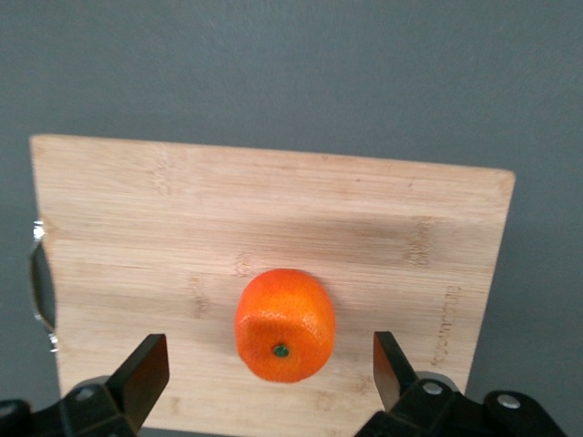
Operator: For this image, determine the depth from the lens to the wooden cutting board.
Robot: Approx. 25.7 cm
